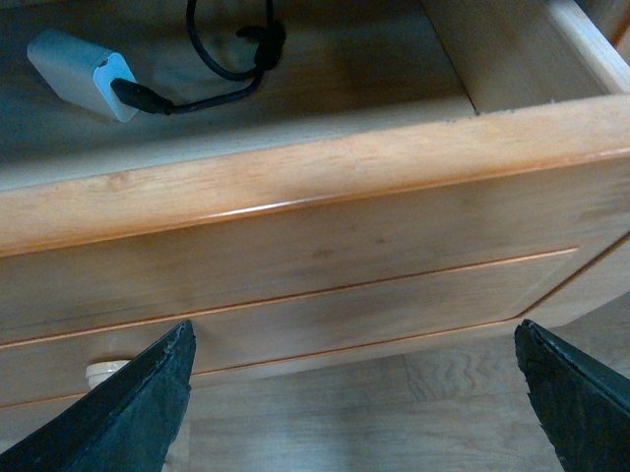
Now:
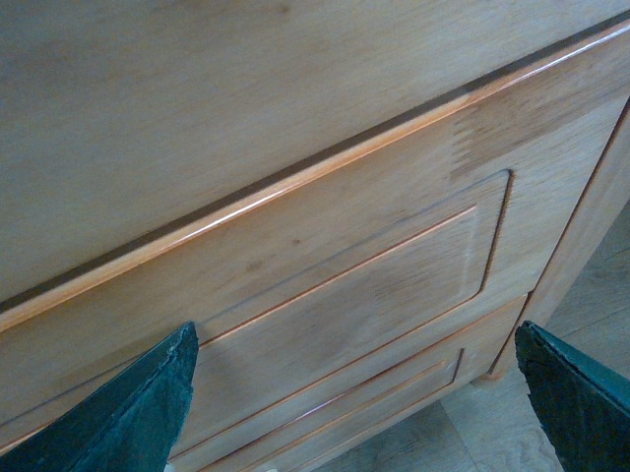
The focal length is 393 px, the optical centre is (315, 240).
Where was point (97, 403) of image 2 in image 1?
on the gripper
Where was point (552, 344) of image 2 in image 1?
on the gripper
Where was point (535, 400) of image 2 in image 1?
on the gripper
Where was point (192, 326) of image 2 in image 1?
on the gripper
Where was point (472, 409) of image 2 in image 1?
hidden
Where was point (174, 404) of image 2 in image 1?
on the gripper
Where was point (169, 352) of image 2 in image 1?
on the gripper
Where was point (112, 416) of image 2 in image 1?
on the gripper
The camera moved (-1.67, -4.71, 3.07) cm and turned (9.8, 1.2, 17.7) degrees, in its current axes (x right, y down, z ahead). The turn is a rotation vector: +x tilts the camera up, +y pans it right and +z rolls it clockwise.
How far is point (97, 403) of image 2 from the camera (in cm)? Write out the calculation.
In image 1: it moves with the camera, so can't triangulate
Depth: about 6.9 cm
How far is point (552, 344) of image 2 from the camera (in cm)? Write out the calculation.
In image 1: it moves with the camera, so can't triangulate
Depth: about 8.6 cm
